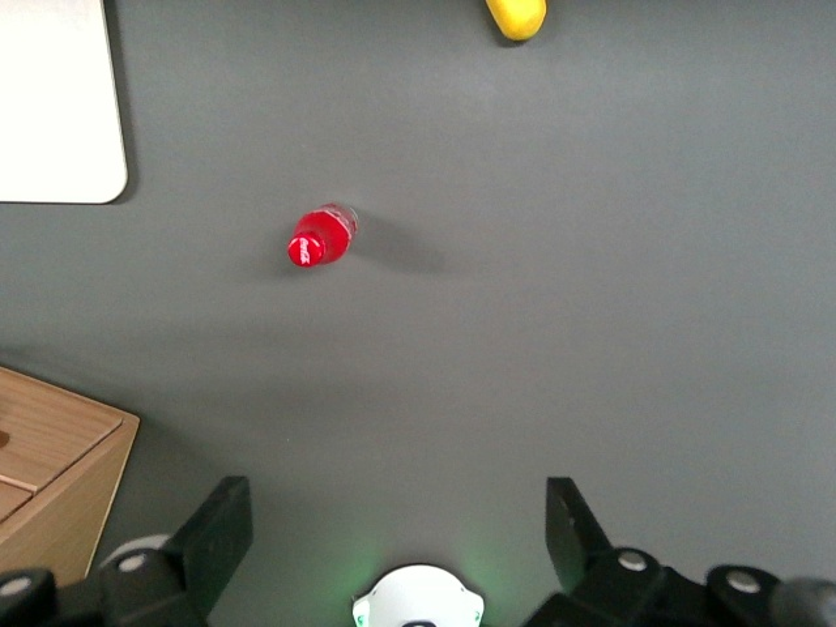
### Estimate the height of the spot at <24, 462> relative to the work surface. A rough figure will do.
6 inches.

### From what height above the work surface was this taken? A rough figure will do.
23 inches.

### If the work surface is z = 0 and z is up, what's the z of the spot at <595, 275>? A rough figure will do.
0 inches.

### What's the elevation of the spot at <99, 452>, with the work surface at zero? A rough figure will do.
4 inches.

